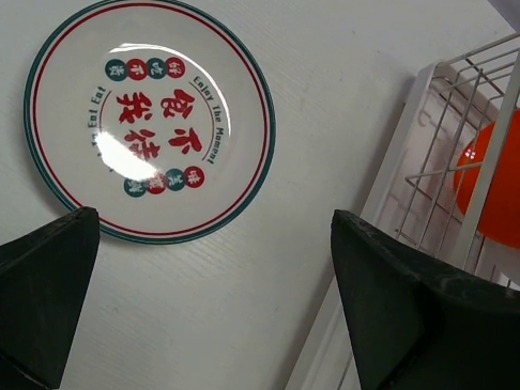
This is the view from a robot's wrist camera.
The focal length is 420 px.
Q: In normalised coordinates running from -1 at the right edge to +1 at the left edge, is the dish rack at <404, 180>'s horizontal coordinate negative or positive?
(A) positive
(B) negative
A: (B)
Q: Which half of the frame is the worse place to drop a tool that must not touch the part of the dish rack at <404, 180>, left or right?
(A) right
(B) left
A: (A)
